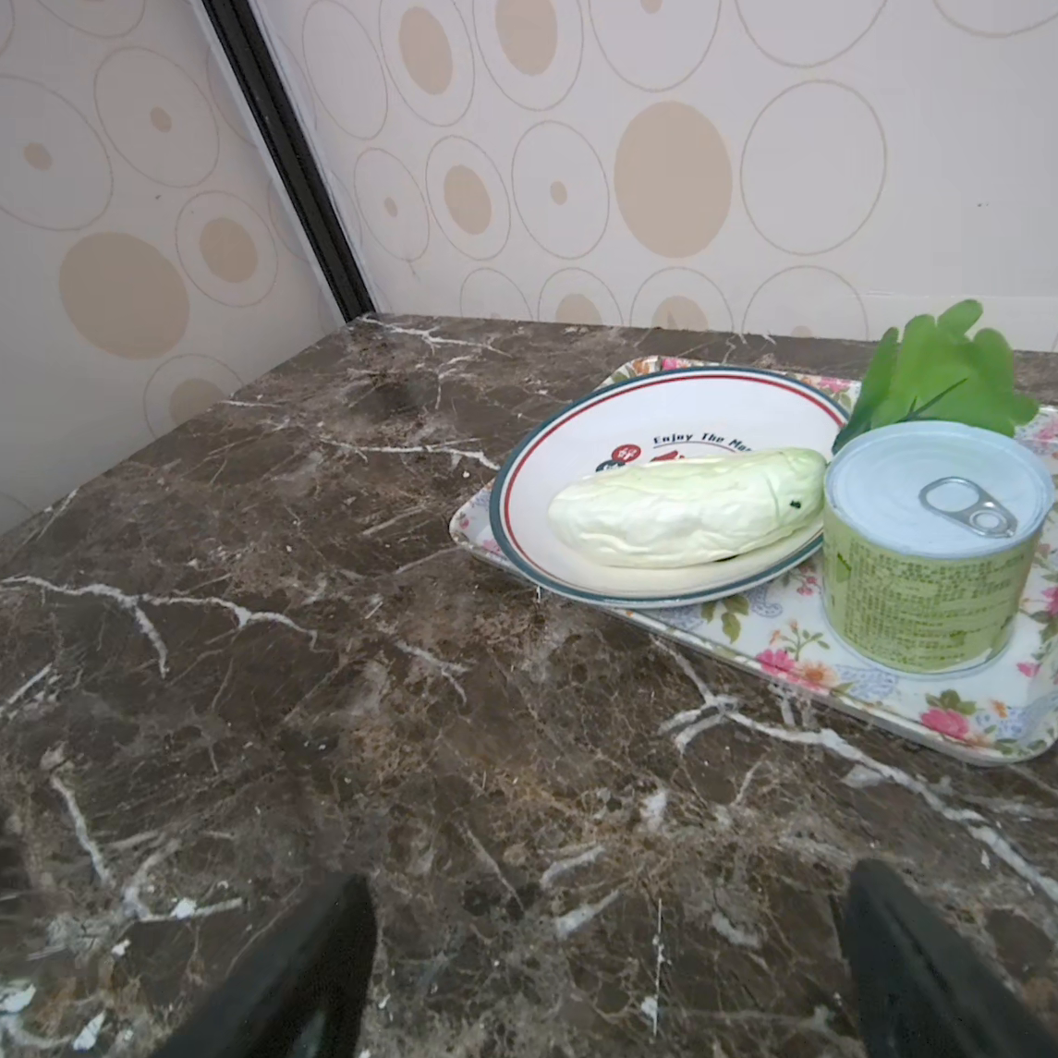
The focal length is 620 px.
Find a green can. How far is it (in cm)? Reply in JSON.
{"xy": [942, 498], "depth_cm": 22.2}
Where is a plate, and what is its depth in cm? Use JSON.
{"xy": [702, 409], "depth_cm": 39.2}
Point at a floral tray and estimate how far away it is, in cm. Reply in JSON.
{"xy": [991, 713], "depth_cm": 22.6}
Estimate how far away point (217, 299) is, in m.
0.657
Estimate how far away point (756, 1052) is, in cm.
17.2
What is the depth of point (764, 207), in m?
0.476
